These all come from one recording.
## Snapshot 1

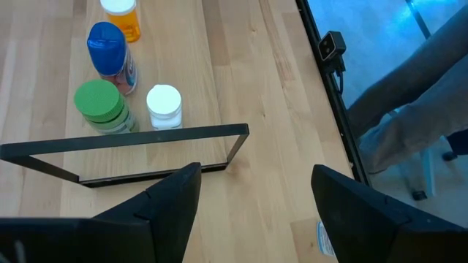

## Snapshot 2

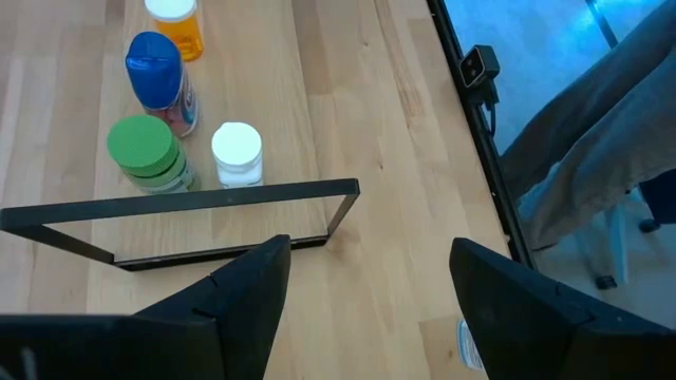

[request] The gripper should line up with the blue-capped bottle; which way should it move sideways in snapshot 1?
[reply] left
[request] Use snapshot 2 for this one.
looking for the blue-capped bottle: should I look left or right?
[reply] left
